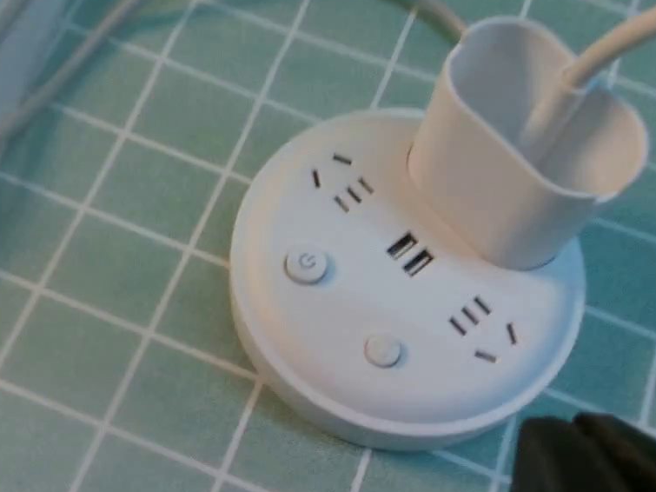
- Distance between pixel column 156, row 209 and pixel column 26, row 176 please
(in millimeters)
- roughly 56 mm
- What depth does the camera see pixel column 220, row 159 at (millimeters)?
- roughly 337 mm
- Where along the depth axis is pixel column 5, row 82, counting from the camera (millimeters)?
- roughly 334 mm
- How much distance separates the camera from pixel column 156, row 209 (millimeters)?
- roughly 326 mm
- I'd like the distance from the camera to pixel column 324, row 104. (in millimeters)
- roughly 352 mm
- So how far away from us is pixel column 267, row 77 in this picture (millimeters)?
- roughly 354 mm
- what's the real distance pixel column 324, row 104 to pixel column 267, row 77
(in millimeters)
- roughly 29 mm
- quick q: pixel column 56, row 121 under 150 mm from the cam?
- nope
